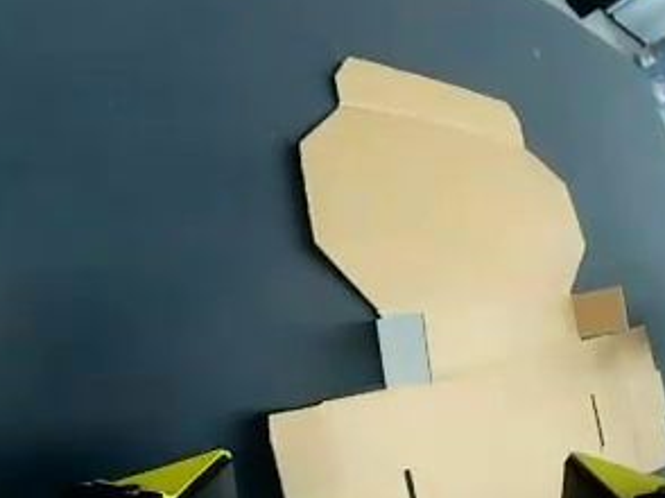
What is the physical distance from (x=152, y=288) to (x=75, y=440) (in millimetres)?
78

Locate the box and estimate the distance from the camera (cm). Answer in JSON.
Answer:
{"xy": [455, 370], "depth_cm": 27.3}

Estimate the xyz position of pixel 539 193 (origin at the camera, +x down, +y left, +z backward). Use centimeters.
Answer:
(-4.9, -17.3, -37.5)

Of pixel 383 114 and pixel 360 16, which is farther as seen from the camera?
pixel 360 16

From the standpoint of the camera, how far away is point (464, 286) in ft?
0.978

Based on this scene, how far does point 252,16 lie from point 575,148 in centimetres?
34.3

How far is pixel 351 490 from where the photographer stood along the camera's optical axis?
8.55 inches

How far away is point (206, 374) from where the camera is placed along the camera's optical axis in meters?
0.209

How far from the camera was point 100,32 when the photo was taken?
24.0 centimetres

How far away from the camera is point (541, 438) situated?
288 millimetres

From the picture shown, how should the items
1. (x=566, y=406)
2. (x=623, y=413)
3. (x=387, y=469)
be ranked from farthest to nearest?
(x=623, y=413)
(x=566, y=406)
(x=387, y=469)

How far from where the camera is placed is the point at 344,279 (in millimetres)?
261

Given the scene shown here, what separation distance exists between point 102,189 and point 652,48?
4.146 m

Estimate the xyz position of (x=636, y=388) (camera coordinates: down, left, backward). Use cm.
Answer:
(12.0, -26.4, -34.4)

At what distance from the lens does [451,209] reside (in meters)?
0.316

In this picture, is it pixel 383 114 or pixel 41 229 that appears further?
pixel 383 114

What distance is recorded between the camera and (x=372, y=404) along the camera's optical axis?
24.0cm

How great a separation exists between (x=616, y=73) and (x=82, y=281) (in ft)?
2.427
